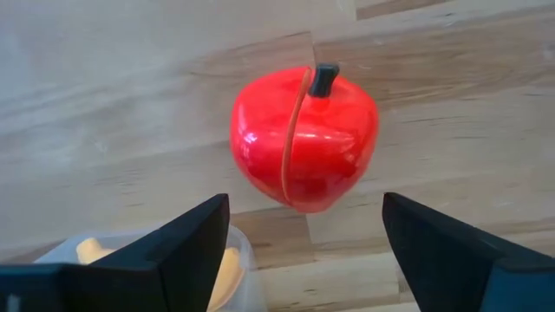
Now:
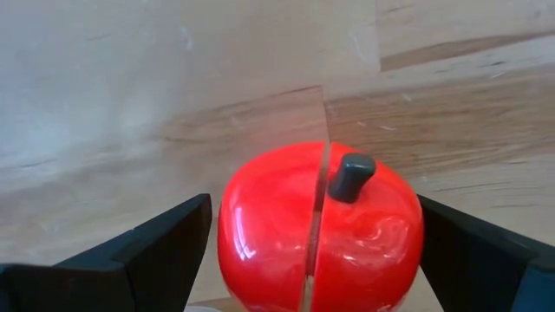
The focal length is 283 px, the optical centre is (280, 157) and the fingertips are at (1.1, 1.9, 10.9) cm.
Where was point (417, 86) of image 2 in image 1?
[386, 32]
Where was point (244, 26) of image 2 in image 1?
out of view
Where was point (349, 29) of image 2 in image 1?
out of view
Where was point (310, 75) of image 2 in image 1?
[302, 21]
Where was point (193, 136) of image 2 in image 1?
[212, 71]
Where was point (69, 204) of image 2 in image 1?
[117, 127]
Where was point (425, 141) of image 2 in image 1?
[394, 79]
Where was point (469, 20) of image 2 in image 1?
out of view
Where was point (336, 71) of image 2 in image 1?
[322, 19]
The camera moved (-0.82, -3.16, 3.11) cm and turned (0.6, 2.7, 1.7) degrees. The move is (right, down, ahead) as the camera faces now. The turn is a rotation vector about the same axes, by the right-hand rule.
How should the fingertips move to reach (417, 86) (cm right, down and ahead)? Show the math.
Same point in image 1: (386, 32)
Lens distortion: small
With the camera's turn undone = (386, 32) rotated by (-0.6, -2.7, -1.7) degrees = (367, 35)
Parallax in y = 35 - 86 = -51 px
Pixels from centre = 35 - 157 = -122 px
Depth = (focal length · move down - pixels from centre · move ahead) / parallax = (283 · (-3.16) - (-122) · 3.11) / (-51) = (-894.28 - (-379.42)) / (-51) = -514.86 / (-51) = 10.1 cm
Right of the camera = (x - centre x) · depth / focal length = (417 - 280) · 10.1 / 283 = 4.9 cm
Down from the camera = (y - centre y) · depth / focal length = (86 - 157) · 10.1 / 283 = -2.5 cm
Offset = (right, down, depth) - fingertips = (4.9, -2.5, 10.1) - (1.1, 1.9, 10.9) = (3.8, -4.4, -0.8) cm
Would the fingertips close on that exact spot? no
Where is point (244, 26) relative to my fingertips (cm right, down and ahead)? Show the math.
Same point in image 1: out of view, so can't triangulate
Estimated depth ≈ 9.2 cm
Right of the camera = (x - centre x) · depth / focal length = (244 - 280) · 9.2 / 283 = -1.2 cm
Down from the camera = (y - centre y) · depth / focal length = (26 - 157) · 9.2 / 283 = -4.3 cm
Offset = (right, down, depth) - fingertips = (-1.2, -4.3, 9.2) - (1.1, 1.9, 10.9) = (-2.3, -6.2, -1.7) cm
Would the fingertips close on that exact spot? no
